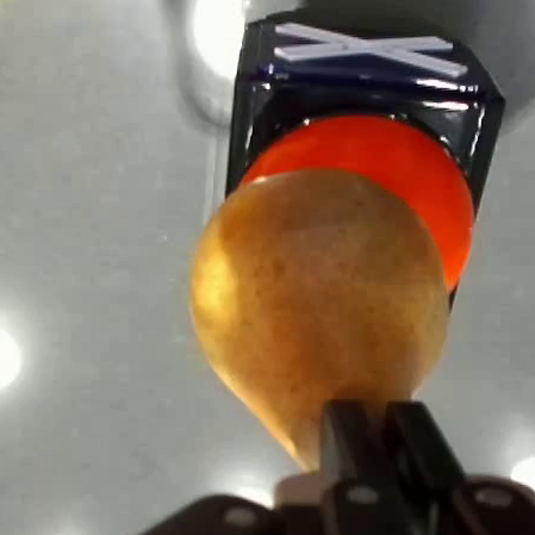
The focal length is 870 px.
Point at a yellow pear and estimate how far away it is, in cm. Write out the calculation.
Position in the image: (316, 265)
Edge pixels: (218, 373), (420, 219)
Span in the image = √((420 − 218)² + (373 − 219)²) = 254 px
Actual span ≈ 5.7 cm
Distance from the camera = focal length × actual span / span in the image = 870 × 5.7 / 254 = 19.5 cm
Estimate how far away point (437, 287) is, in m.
0.195
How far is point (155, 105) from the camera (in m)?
0.389
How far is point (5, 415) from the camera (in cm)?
49.8
